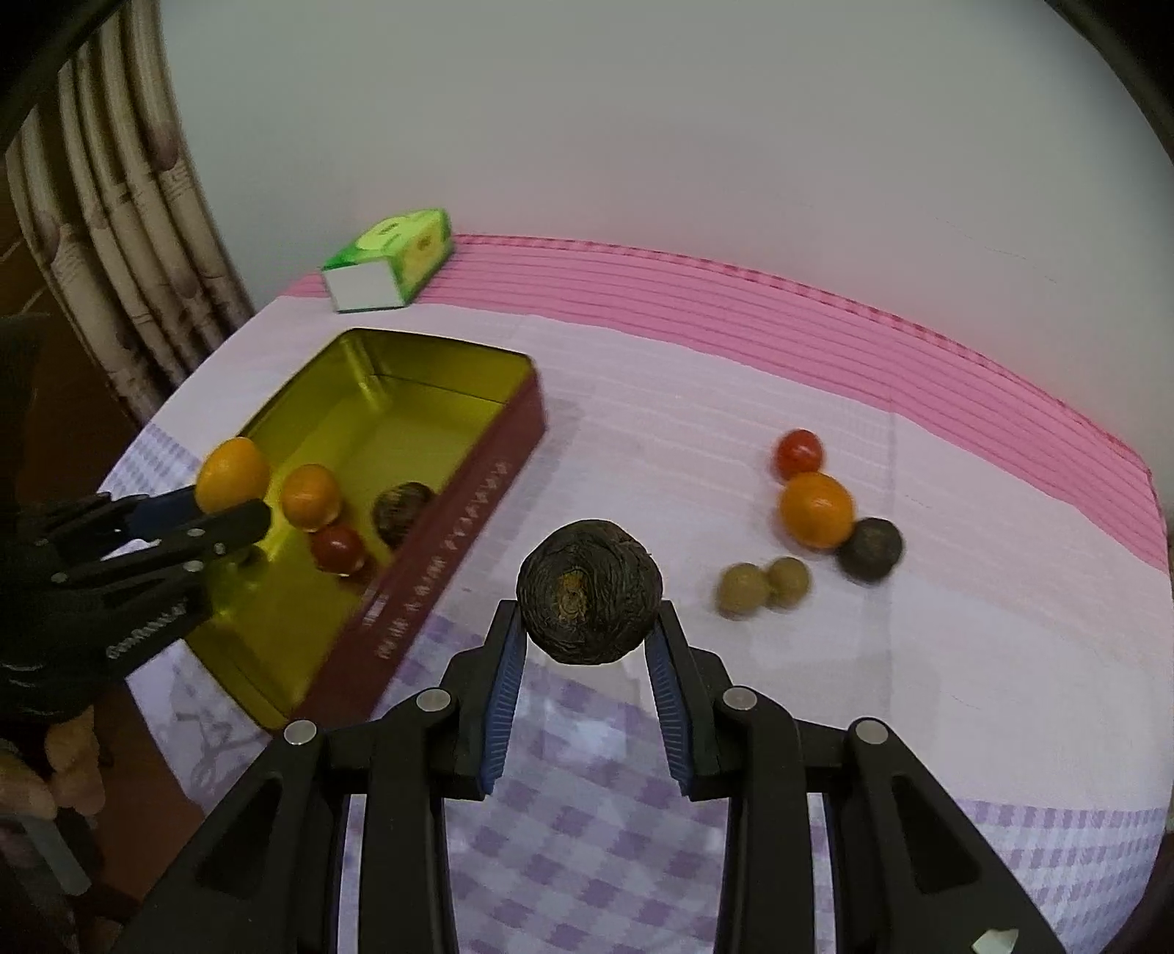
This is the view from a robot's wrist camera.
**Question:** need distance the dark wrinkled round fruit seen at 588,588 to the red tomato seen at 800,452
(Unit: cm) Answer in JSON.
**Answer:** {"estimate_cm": 17.5}

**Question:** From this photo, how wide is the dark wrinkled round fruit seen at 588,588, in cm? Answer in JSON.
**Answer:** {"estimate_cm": 3.6}

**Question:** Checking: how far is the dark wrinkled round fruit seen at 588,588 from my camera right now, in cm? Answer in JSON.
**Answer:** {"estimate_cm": 10.9}

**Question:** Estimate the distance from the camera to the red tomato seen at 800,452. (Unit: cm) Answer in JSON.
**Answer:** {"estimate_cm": 22.9}

